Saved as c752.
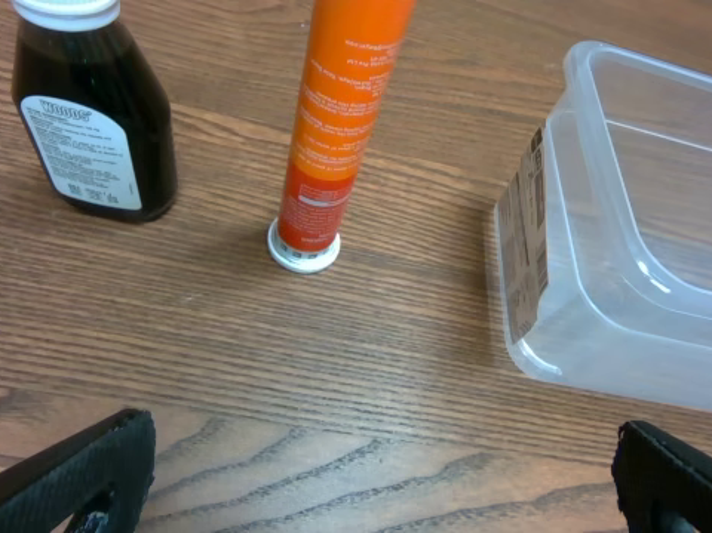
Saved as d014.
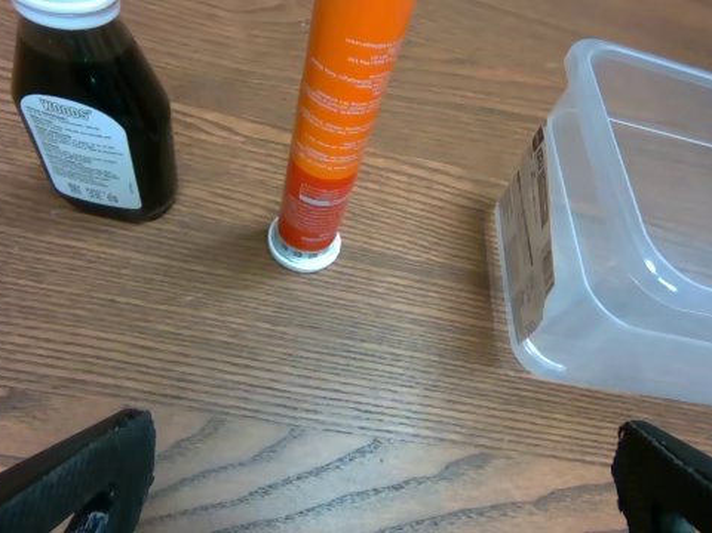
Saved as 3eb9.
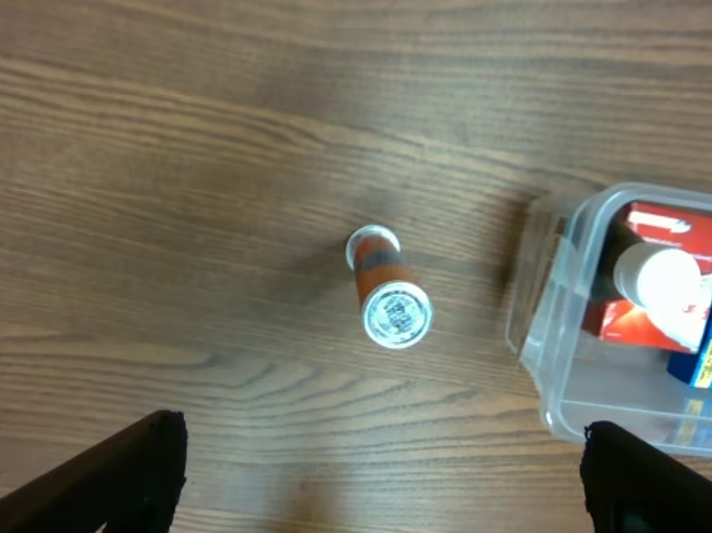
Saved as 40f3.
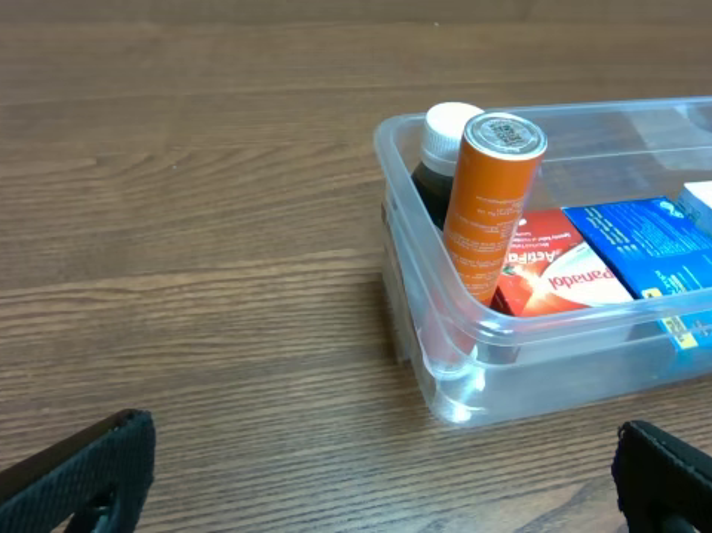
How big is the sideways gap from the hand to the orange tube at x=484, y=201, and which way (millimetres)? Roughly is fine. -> Right: 35 millimetres.
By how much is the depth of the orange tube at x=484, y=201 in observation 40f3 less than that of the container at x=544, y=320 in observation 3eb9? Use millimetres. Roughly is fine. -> 97 millimetres.
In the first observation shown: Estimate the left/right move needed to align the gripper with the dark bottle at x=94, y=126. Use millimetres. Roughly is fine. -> Left: 100 millimetres.
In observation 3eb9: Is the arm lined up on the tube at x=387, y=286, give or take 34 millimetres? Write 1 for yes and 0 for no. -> 1
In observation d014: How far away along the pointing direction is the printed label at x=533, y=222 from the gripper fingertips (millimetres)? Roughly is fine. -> 130 millimetres.
